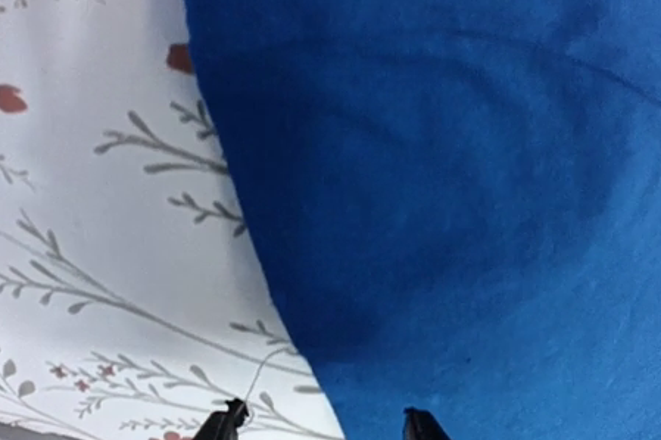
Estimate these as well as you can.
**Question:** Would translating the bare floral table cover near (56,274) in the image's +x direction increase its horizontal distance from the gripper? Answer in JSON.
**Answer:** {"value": false}

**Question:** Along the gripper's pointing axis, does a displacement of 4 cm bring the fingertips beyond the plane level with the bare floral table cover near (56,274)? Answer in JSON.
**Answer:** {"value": true}

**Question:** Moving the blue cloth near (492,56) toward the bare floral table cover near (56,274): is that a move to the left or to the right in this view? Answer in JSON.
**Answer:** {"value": "left"}

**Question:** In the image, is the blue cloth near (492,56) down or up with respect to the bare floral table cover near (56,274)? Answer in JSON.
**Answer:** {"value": "up"}

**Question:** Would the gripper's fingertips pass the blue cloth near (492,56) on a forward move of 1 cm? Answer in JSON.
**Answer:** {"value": false}

